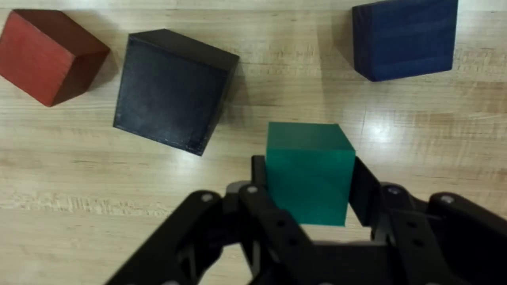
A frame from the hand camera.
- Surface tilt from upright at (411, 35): 88°
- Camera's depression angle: 66°
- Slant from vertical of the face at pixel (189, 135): 89°
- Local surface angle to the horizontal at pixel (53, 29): 89°
